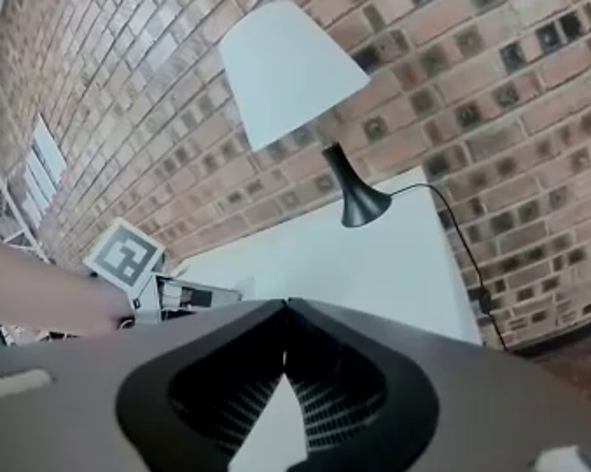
range to the point at (495,140) (meters): 0.405
range to the point at (62,111) (meters): 0.758
range to the point at (88,287) (meters): 0.249
range to the point at (222,184) (meters): 0.672
